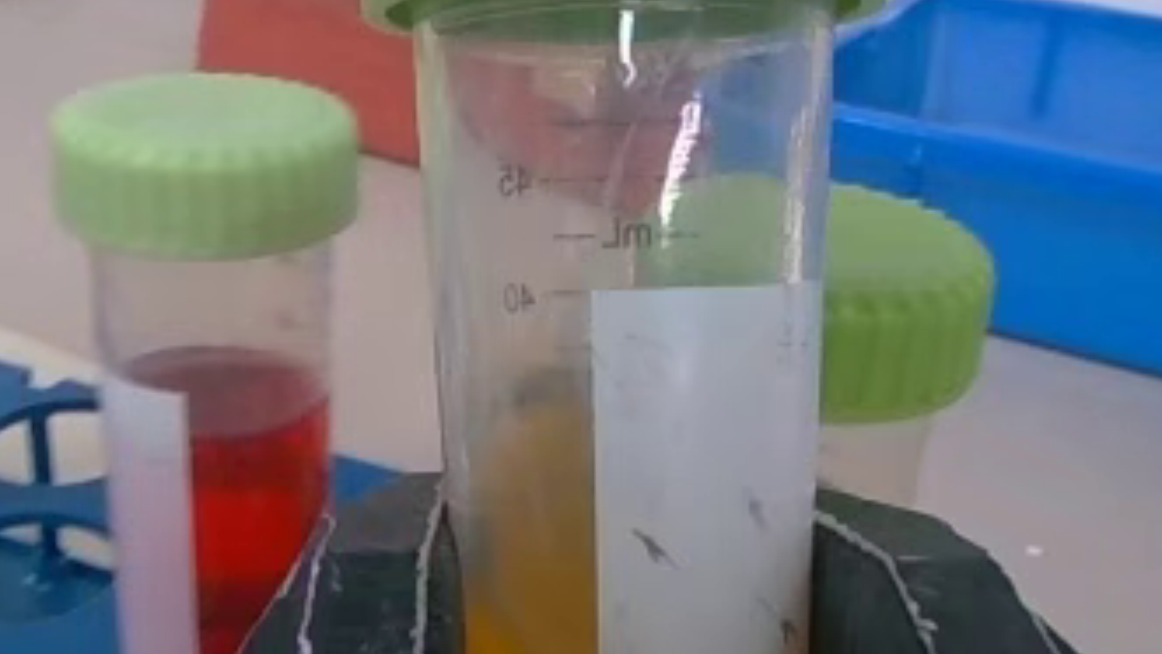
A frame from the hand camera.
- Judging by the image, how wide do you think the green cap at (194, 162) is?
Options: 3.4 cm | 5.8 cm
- 3.4 cm
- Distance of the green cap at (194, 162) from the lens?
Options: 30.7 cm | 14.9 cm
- 14.9 cm
